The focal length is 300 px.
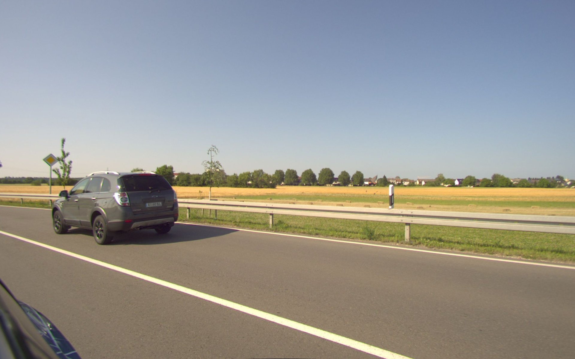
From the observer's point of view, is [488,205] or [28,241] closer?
[28,241]

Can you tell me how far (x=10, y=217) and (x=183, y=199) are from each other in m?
12.0

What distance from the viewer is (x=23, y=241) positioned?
306 inches

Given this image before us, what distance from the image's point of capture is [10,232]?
931cm

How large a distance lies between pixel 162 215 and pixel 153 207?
246 millimetres

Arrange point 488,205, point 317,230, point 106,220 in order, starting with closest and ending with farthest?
1. point 106,220
2. point 317,230
3. point 488,205

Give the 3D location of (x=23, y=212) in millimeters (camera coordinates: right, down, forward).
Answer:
(-13345, 1726, 15389)

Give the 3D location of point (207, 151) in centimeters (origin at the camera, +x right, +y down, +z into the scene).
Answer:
(-382, -131, 1513)

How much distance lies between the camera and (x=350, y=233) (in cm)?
2222

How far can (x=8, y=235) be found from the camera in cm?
874

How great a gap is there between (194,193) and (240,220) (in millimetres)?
4584

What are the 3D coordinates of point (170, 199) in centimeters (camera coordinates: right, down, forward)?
(-241, 44, 639)

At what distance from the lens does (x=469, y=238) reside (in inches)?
807

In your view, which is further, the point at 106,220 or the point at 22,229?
the point at 22,229

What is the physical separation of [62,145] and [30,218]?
39.1ft

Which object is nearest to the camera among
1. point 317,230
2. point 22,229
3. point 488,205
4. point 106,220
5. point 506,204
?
point 106,220

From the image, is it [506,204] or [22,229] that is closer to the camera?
[22,229]

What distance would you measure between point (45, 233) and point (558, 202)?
7570 centimetres

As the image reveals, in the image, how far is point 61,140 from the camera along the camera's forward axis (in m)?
22.5

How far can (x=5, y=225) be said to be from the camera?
11154 millimetres

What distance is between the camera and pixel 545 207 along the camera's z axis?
48.5m

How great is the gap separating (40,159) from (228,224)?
1607 centimetres

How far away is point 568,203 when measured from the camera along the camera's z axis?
5502 cm
